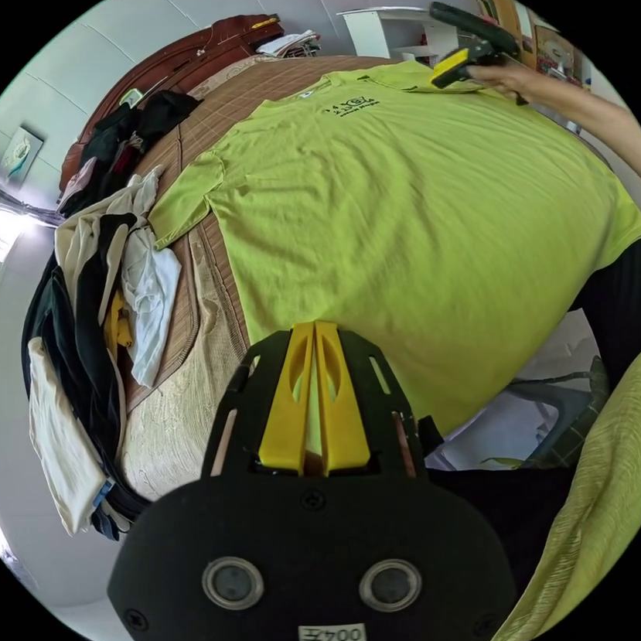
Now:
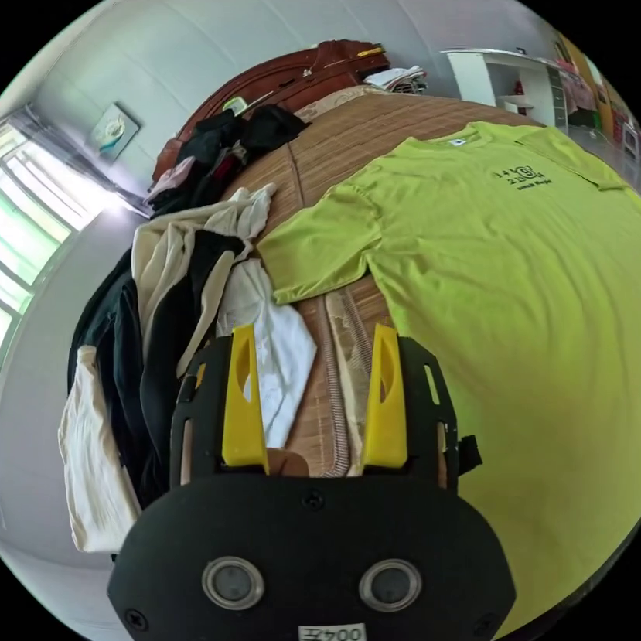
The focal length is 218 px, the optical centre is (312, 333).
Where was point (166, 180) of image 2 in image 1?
[73, 186]
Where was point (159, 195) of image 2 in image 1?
[68, 201]
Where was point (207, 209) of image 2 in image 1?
[108, 199]
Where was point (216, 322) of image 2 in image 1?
[121, 277]
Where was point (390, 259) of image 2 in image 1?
[222, 193]
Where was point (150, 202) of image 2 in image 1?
[61, 212]
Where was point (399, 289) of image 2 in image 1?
[226, 210]
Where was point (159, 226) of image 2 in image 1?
[72, 223]
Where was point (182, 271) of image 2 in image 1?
[93, 250]
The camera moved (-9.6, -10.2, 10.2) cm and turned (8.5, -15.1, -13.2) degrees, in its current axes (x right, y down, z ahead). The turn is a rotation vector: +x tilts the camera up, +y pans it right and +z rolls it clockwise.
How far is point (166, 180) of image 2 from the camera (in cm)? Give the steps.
In image 1: (73, 186)
Lens distortion: too large to triangulate
Estimated depth ≈ 76.9 cm
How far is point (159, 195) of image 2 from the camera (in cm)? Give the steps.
In image 1: (68, 201)
Lens distortion: too large to triangulate
Estimated depth ≈ 75.7 cm
